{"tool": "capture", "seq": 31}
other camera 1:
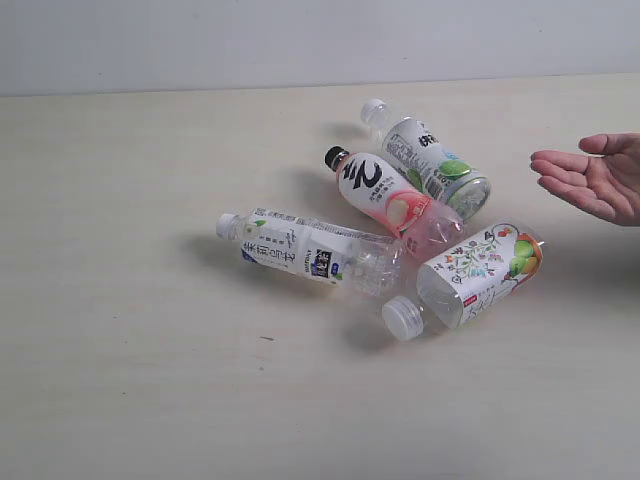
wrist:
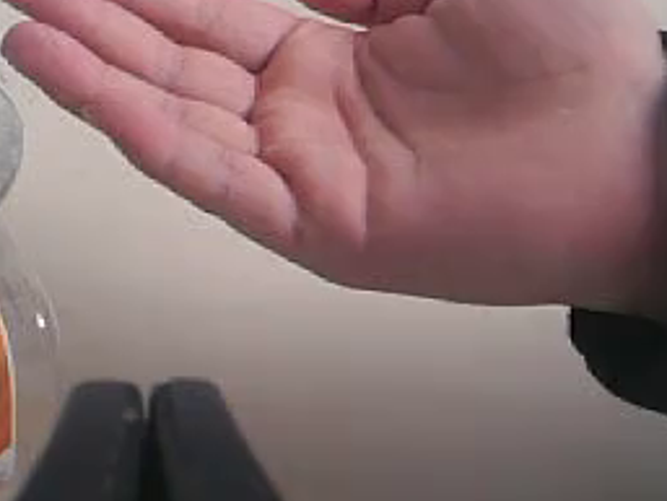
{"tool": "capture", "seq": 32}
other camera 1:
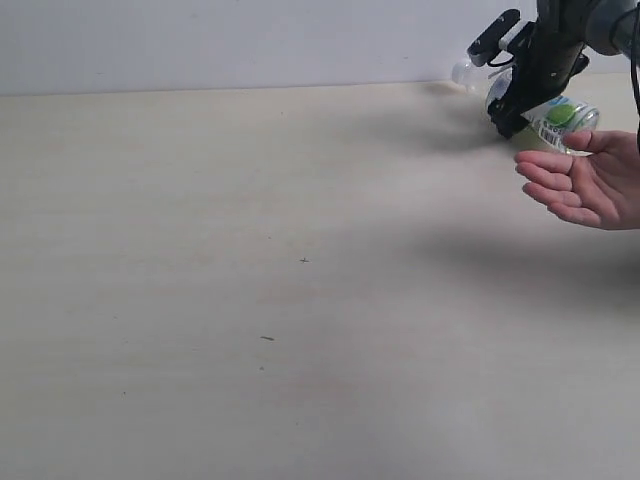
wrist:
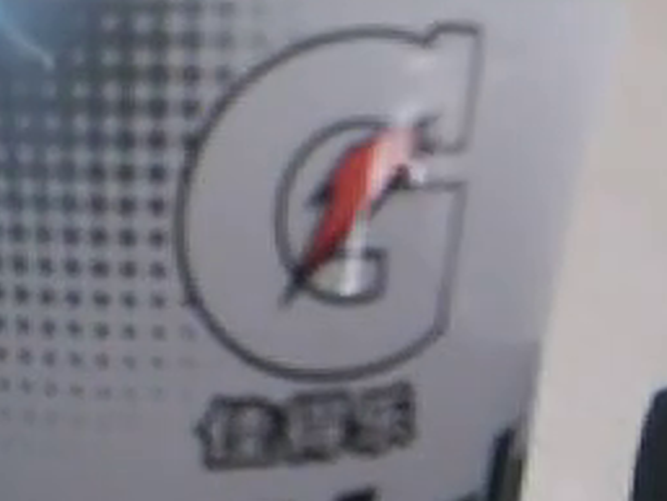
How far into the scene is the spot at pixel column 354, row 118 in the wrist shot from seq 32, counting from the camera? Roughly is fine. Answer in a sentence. It's 3 inches away.
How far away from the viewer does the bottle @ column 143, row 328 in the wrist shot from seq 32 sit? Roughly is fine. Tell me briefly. Maybe 3 inches.
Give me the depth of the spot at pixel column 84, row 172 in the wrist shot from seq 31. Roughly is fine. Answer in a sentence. Its depth is about 18 inches.
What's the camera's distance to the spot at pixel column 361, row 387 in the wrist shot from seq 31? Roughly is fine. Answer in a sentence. Its depth is about 16 inches.
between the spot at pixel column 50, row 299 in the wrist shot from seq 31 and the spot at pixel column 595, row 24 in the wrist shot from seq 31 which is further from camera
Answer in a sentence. The more distant is the spot at pixel column 50, row 299 in the wrist shot from seq 31.
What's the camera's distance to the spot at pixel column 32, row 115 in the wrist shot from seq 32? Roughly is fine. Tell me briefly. About 3 inches from the camera.
